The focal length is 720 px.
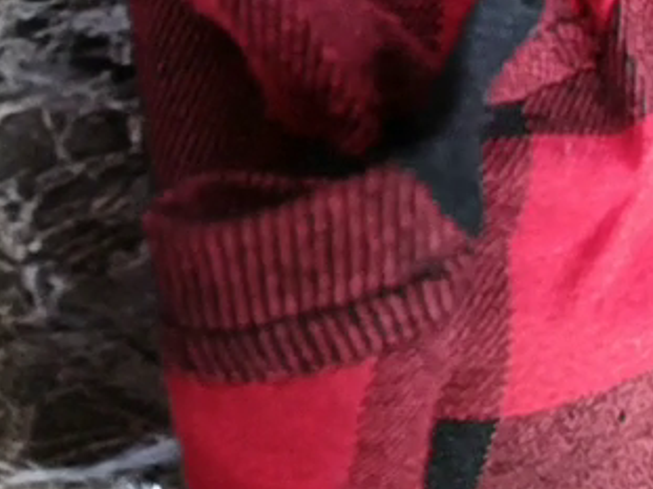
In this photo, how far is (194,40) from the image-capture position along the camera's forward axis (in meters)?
0.07

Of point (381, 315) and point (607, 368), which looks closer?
point (381, 315)

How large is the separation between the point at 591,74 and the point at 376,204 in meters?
0.03

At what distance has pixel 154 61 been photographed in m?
0.07

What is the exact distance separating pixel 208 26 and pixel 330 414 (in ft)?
0.13

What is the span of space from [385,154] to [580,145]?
2.4cm

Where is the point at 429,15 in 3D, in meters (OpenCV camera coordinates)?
(0.011, -0.024, 0.074)

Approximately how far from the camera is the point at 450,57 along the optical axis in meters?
0.07

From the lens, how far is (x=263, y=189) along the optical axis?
6.4 centimetres

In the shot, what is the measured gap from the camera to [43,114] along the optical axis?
75 millimetres

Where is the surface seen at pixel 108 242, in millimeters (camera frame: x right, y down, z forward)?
(-25, 0, 82)

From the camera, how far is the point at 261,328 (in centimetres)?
6.4

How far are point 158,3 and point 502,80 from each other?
36 mm

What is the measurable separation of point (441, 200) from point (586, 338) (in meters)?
0.03

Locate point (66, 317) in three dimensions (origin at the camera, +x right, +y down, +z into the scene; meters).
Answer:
(-0.030, 0.009, 0.081)

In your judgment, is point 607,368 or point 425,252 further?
point 607,368

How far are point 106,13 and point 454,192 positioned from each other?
44mm

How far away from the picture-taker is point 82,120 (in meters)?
0.08

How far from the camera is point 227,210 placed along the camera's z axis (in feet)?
0.21

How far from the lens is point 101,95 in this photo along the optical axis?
78mm

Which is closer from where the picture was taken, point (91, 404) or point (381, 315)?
point (381, 315)
